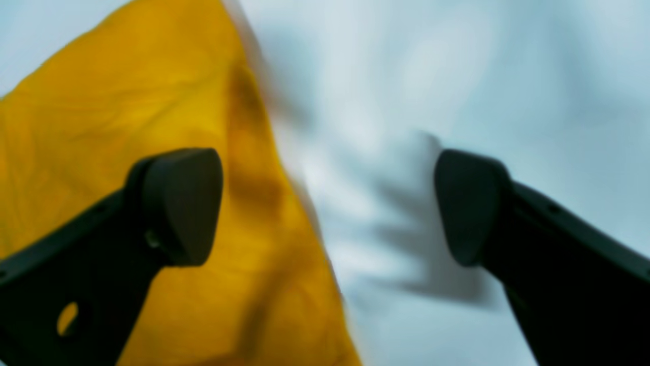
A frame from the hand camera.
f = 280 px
direct distance the spot at 343,18–the spot at 351,34 (cm): 1
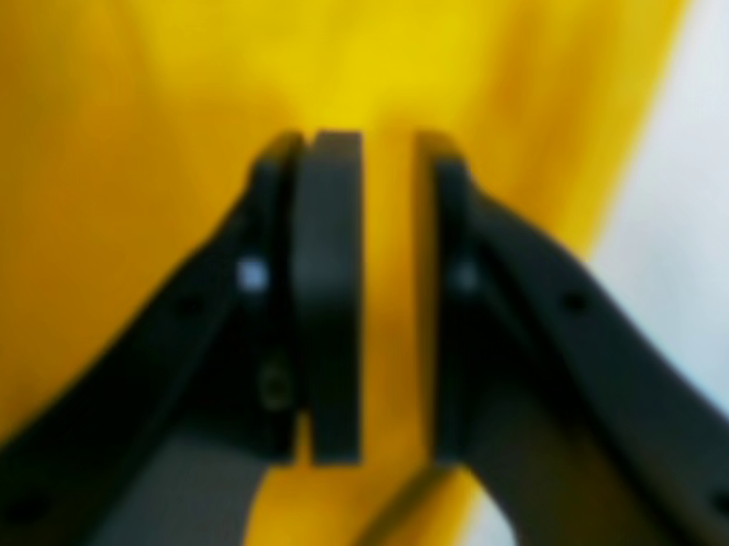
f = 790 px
direct distance the spot at 556,528–the spot at 622,466 (cm): 2
